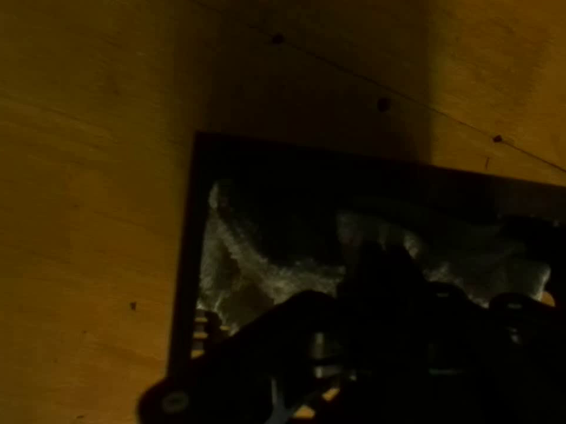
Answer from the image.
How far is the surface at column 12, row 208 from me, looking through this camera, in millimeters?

223 millimeters

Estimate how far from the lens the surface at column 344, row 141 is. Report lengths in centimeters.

24.6 centimeters

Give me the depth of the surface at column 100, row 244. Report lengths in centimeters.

23.1 centimeters

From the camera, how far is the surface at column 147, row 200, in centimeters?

23.2 centimeters

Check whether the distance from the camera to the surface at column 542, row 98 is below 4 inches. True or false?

False

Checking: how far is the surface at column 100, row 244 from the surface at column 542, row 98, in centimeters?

27.3 centimeters

